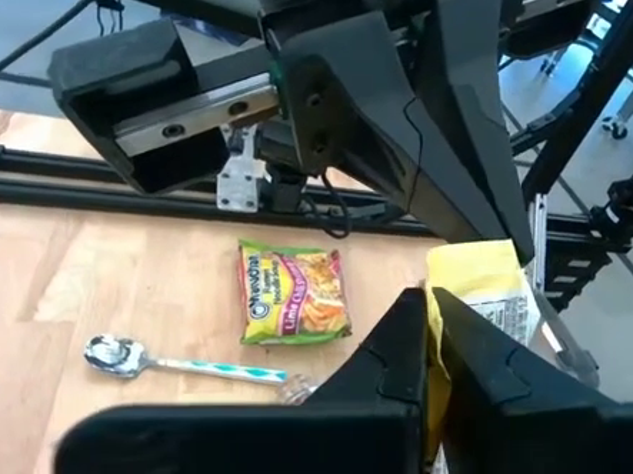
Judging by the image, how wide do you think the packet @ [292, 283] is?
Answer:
10.7 cm.
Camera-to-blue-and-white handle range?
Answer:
44.2 cm.
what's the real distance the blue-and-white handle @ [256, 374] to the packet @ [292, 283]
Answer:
10.3 cm.
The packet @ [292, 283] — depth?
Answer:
50.2 cm.
